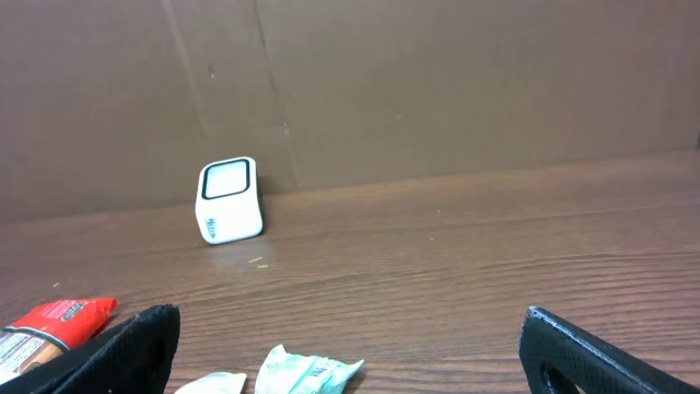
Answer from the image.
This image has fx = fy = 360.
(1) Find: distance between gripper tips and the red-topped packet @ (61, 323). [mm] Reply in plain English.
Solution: Straight-line range from the fingertips to the red-topped packet @ (61, 323): 404 millimetres.
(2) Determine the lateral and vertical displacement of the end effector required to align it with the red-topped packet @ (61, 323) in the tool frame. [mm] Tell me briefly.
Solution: You'd move 292 millimetres to the left and 196 millimetres down.
